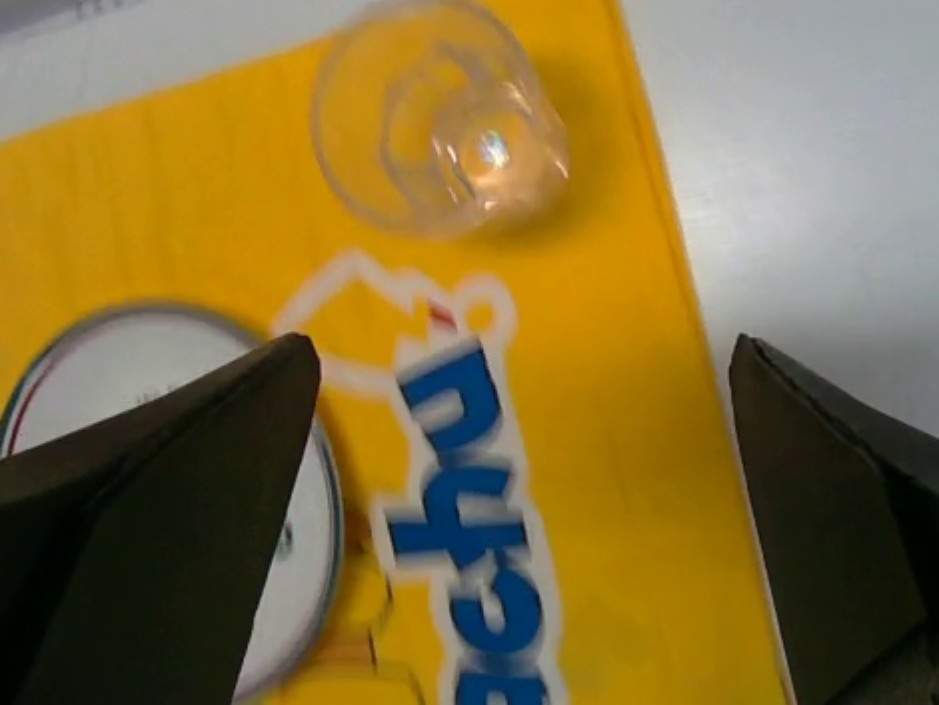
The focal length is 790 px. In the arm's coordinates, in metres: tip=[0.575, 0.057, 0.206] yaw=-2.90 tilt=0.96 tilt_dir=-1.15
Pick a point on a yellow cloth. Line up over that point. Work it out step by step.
Yellow cloth: at (184, 192)
Spot straight below the gripper: (655, 332)
Offset right in the image ≈ -0.237 m
Offset up in the image ≈ 0.068 m
Image right, in the arm's axes = (cos(yaw), sin(yaw)) = (cos(-2.90), sin(-2.90)) = (-0.971, -0.239)
Image up, in the arm's axes = (-sin(yaw), cos(yaw)) = (0.239, -0.971)
Move = offset right × image right + offset up × image up = -0.237 × (-0.971, -0.239) + 0.068 × (0.239, -0.971) = (0.246, -0.009) m
Target = tip + move = (0.575, 0.057) + (0.246, -0.009) = (0.821, 0.048) m
Length of the move = √(0.246² + (-0.009)²) = 0.246 m
Lined up before the move (within 0.02 m)? 0.246 ≥ 0.02, so no
